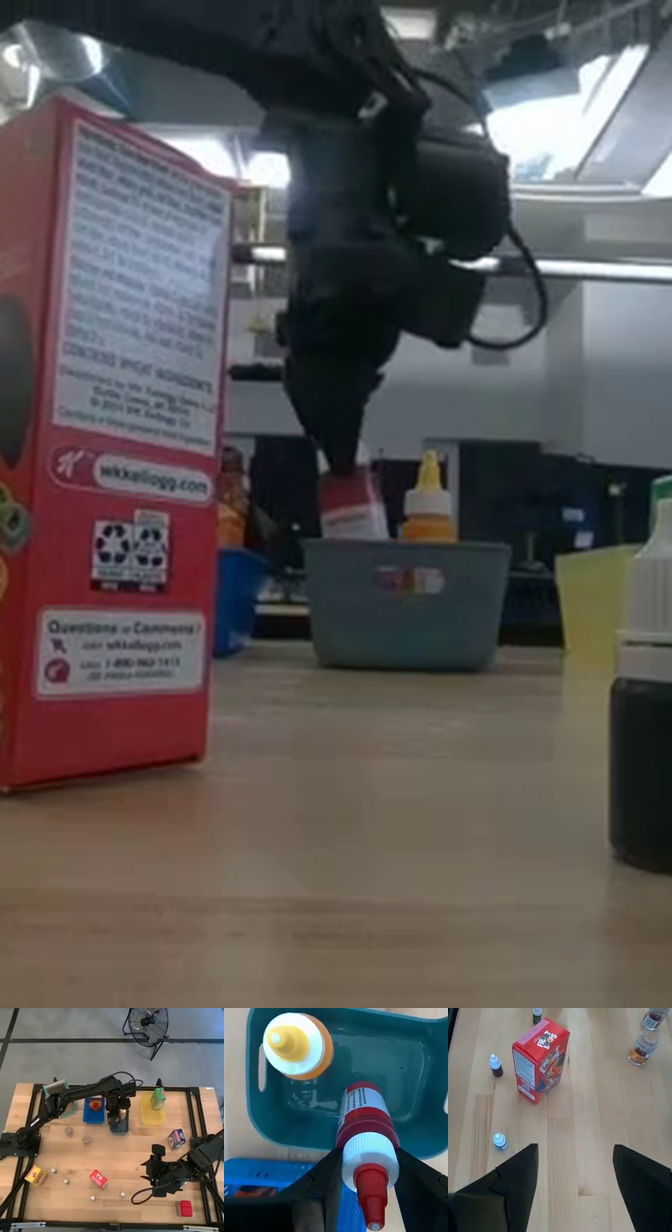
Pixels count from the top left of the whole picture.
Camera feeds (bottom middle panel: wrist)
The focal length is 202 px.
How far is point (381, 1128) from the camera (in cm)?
10.0
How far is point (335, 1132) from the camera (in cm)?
17.4
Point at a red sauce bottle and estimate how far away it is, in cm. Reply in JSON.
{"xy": [364, 1117], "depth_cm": 10.5}
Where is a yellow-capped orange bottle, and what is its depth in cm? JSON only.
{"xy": [298, 1044], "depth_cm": 8.2}
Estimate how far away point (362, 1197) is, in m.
0.077
